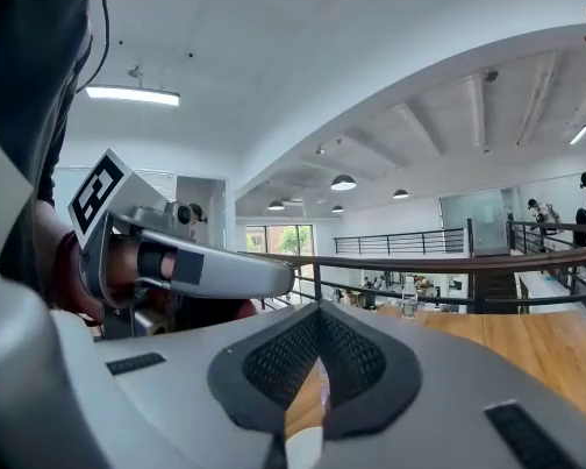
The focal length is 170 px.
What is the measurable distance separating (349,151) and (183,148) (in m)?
3.788

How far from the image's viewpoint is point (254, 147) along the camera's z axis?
102.73 inches

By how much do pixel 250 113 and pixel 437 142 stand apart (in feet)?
16.037

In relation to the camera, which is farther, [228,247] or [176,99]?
[228,247]

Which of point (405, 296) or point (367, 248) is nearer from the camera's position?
point (405, 296)

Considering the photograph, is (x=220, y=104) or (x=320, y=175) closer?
(x=220, y=104)

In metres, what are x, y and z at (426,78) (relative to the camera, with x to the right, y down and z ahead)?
(0.772, -0.951, 0.639)

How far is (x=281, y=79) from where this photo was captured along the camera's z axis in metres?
1.969

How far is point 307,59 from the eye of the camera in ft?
4.959

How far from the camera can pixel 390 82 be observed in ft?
2.520

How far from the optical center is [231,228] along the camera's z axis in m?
3.124

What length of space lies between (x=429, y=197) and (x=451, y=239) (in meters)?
1.573

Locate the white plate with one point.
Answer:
[298,452]

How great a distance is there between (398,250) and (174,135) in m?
6.773

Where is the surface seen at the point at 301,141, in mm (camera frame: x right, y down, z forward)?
(64, -891, 1560)

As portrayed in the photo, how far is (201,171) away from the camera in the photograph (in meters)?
2.812

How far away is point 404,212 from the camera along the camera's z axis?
17.103 ft

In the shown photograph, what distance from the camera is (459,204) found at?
4.161 metres
